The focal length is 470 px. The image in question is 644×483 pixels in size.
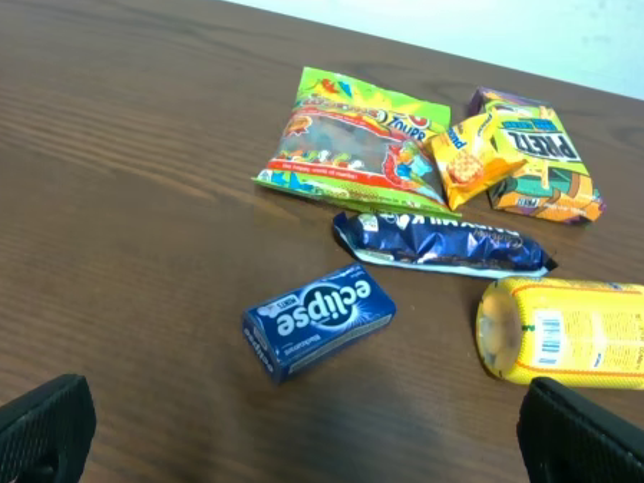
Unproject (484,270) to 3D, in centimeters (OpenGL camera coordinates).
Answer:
(10.6, -1.9, -31.1)

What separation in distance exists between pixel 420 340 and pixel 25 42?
449mm

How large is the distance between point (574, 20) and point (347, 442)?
562 millimetres

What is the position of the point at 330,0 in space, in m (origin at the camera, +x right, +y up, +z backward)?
(0.010, 0.301, -0.579)

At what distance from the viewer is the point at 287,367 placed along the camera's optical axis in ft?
0.760

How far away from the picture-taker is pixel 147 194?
1.049 ft

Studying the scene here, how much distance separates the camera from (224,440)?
21.8cm

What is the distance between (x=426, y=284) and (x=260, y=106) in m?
0.224

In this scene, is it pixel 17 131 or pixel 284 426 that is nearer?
pixel 284 426

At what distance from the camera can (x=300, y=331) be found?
240 millimetres

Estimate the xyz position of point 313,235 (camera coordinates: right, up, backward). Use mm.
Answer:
(-6, 4, -320)

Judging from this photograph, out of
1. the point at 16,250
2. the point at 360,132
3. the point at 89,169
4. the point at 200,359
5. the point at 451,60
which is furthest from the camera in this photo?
the point at 451,60

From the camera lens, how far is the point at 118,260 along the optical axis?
0.911 ft

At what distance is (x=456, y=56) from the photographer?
56.8 cm

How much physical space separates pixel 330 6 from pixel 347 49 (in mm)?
96

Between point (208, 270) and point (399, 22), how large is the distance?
1.476 feet

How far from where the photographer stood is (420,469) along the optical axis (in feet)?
0.739

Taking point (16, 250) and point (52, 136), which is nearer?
point (16, 250)

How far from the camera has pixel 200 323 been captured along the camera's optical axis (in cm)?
25.8

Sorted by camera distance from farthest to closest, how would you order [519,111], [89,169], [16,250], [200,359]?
[519,111]
[89,169]
[16,250]
[200,359]

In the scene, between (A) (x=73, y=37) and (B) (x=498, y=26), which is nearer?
(A) (x=73, y=37)

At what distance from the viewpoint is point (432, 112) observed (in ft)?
1.429

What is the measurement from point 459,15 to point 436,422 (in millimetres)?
504
